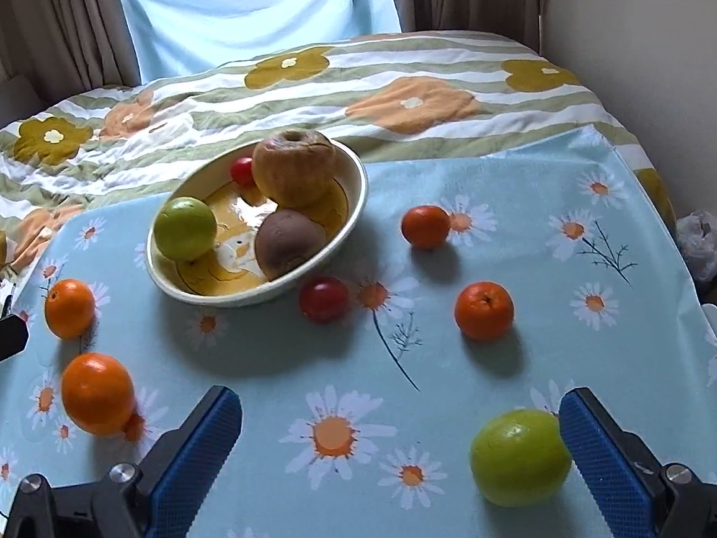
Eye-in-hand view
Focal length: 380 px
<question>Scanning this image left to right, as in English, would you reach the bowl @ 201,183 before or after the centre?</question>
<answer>before</answer>
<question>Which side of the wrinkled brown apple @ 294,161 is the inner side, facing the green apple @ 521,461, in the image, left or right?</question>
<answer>right</answer>
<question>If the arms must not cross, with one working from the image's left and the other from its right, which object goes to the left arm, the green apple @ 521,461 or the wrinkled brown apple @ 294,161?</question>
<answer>the wrinkled brown apple</answer>
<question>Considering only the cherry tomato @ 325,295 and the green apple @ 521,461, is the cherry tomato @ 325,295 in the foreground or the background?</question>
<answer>the background</answer>
